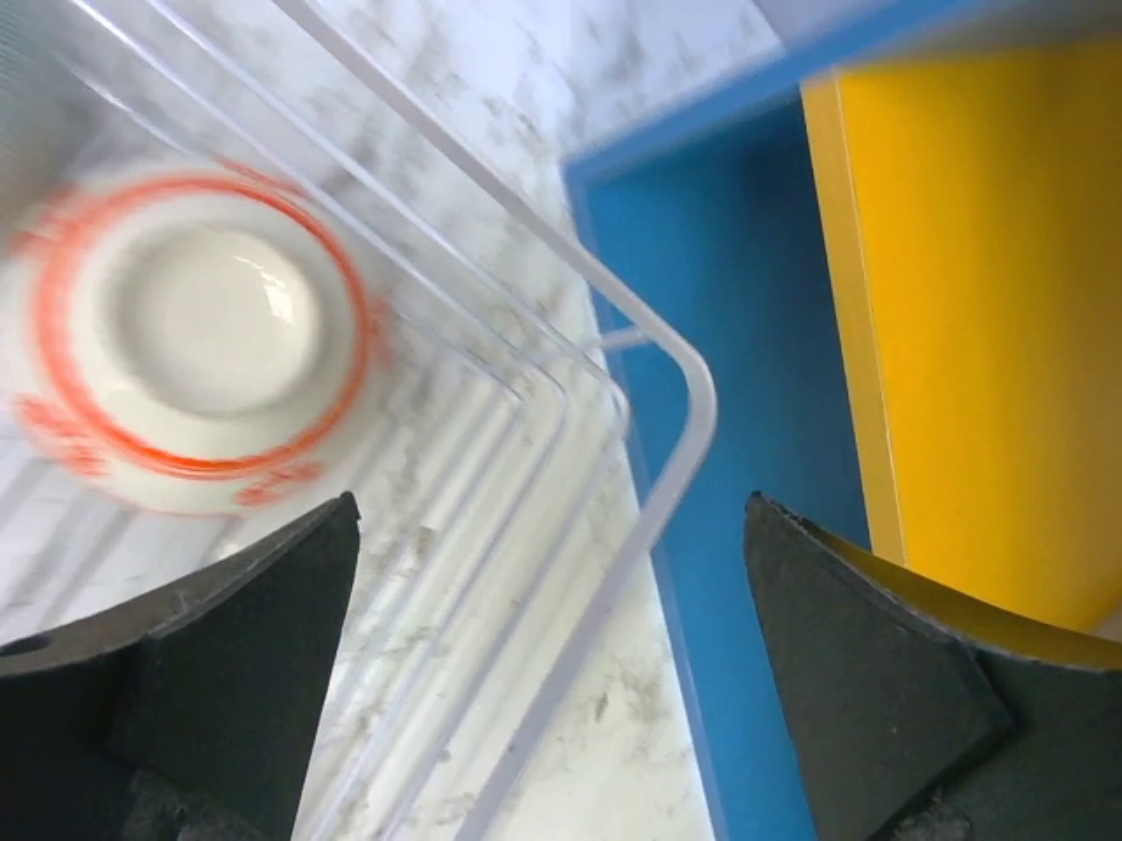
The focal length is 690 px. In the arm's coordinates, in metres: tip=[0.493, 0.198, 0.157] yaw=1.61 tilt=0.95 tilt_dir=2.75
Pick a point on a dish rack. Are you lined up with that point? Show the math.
Dish rack: at (504, 524)
Spot straight below the gripper: (370, 465)
Error right in the image: about 0.057 m
Error up in the image: about -0.028 m
Image right, in the arm's axes = (cos(yaw), sin(yaw)) = (cos(1.61), sin(1.61)) = (-0.039, 0.999)
Image up, in the arm's axes = (-sin(yaw), cos(yaw)) = (-0.999, -0.039)
Move = error right * image right + error up * image up = 0.057 * (-0.039, 0.999) + (-0.028) * (-0.999, -0.039) = (0.026, 0.058) m
Target = tip + move = (0.493, 0.198) + (0.026, 0.058) = (0.519, 0.256) m
Length of the move = sqrt(0.026^2 + 0.058^2) = 0.064 m
Lined up (within 0.02 m)? 0.064 >= 0.02, so no
